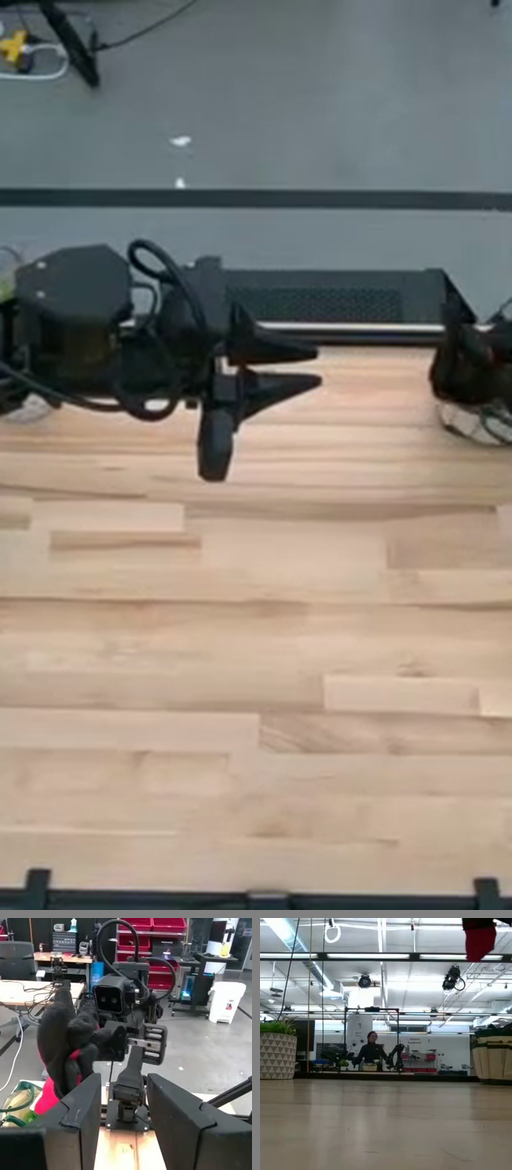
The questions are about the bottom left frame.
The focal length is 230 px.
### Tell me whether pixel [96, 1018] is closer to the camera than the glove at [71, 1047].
No.

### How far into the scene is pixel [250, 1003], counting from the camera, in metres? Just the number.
4.782

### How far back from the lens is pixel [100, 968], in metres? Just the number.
3.707

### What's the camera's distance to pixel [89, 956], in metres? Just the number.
3.857

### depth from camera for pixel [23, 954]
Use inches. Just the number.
110.7

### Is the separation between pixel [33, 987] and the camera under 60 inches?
No.

